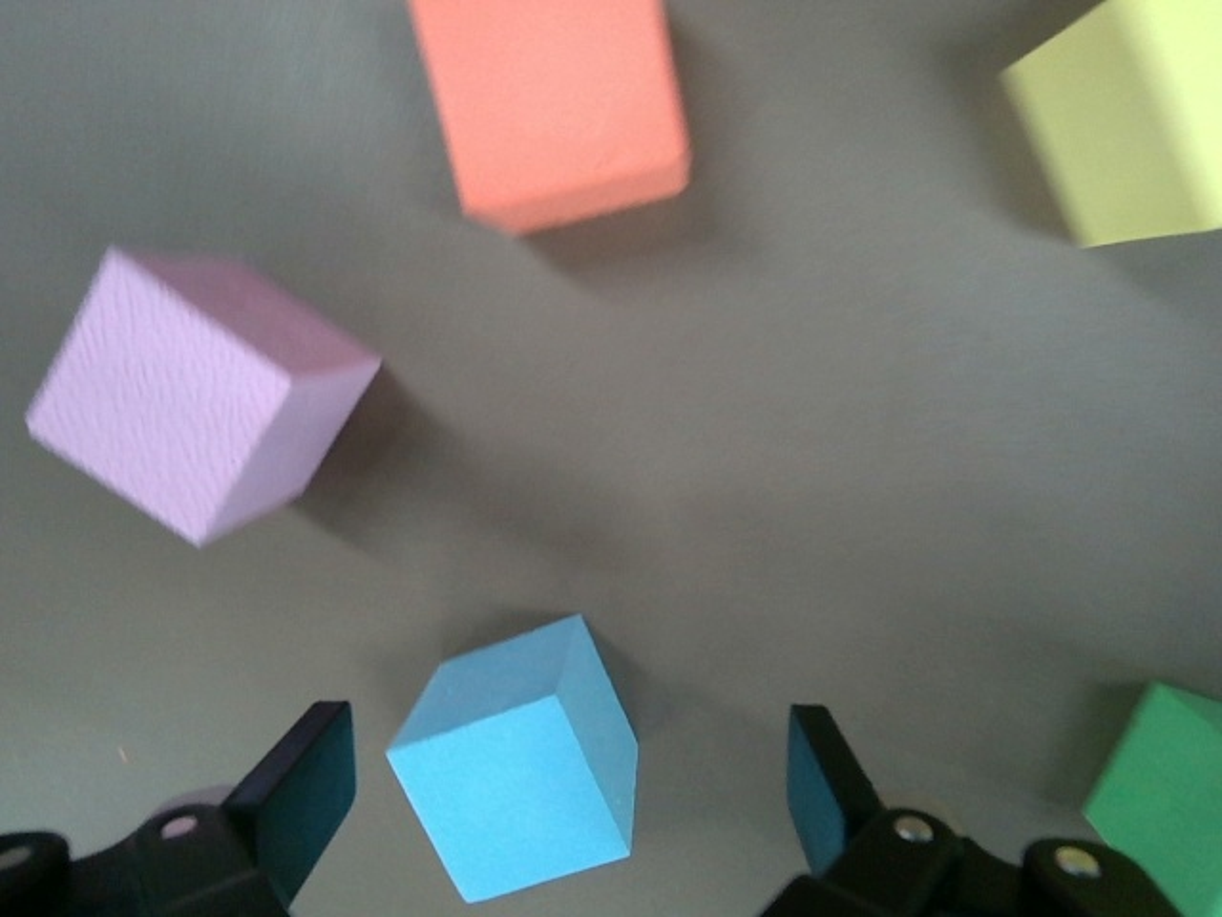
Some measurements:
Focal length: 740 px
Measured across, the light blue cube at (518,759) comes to 3.3 in.
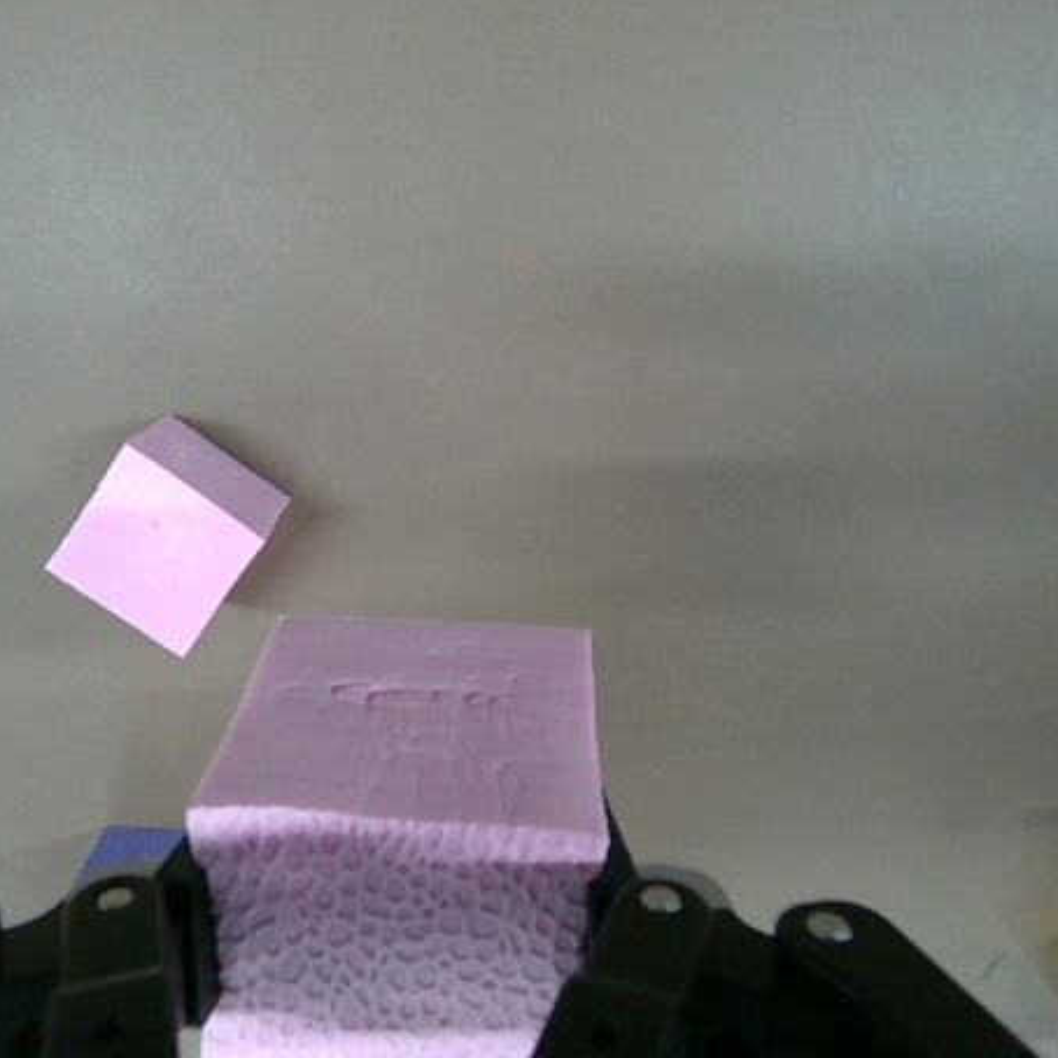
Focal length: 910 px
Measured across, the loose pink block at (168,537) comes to 2.4 in.
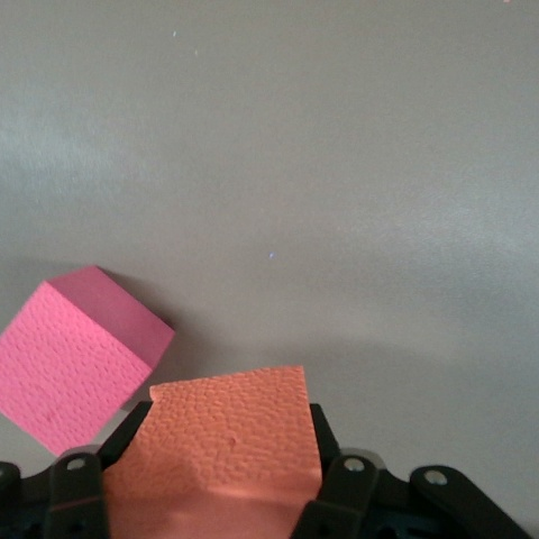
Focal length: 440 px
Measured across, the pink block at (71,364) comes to 2.3 in.
